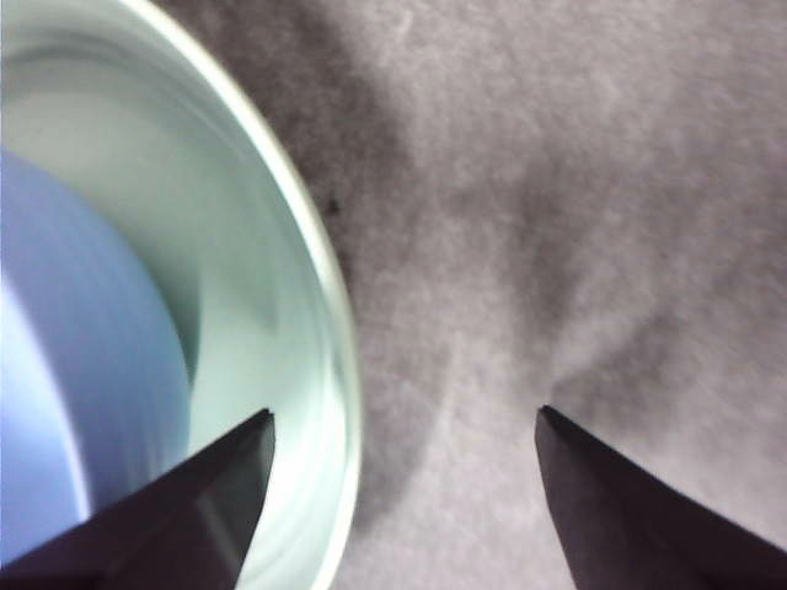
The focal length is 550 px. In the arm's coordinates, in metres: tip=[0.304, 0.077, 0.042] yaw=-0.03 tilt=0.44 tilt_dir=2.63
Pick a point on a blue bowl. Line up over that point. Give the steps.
Blue bowl: pixel (74, 370)
Spot straight below the gripper: (431, 402)
Offset right in the picture ≈ -0.041 m
Offset up in the picture ≈ 0.022 m
Picture right, in the arm's axes = (cos(yaw), sin(yaw)) = (cos(-0.03), sin(-0.03)) = (1.000, -0.030)
Picture up, in the arm's axes = (-sin(yaw), cos(yaw)) = (0.030, 1.000)
Move = offset right × picture right + offset up × picture up = -0.041 × (1.000, -0.030) + 0.022 × (0.030, 1.000) = (-0.040, 0.023) m
Target = tip + move = (0.304, 0.077) + (-0.040, 0.023) = (0.264, 0.100) m
Length of the move = √((-0.040)² + 0.023²) = 0.046 m
Lined up before the move (within 0.02 m)? 0.046 ≥ 0.02, so no
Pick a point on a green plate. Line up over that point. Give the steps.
Green plate: pixel (264, 263)
Spot straight below the gripper: (431, 402)
Offset right in the picture ≈ -0.045 m
Offset up in the picture ≈ 0.033 m
Picture right, in the arm's axes = (cos(yaw), sin(yaw)) = (cos(-0.03), sin(-0.03)) = (1.000, -0.030)
Picture up, in the arm's axes = (-sin(yaw), cos(yaw)) = (0.030, 1.000)
Move = offset right × picture right + offset up × picture up = -0.045 × (1.000, -0.030) + 0.033 × (0.030, 1.000) = (-0.044, 0.034) m
Target = tip + move = (0.304, 0.077) + (-0.044, 0.034) = (0.260, 0.111) m
Length of the move = √((-0.044)² + 0.034²) = 0.056 m
Lined up before the move (within 0.02 m)? 0.056 ≥ 0.02, so no
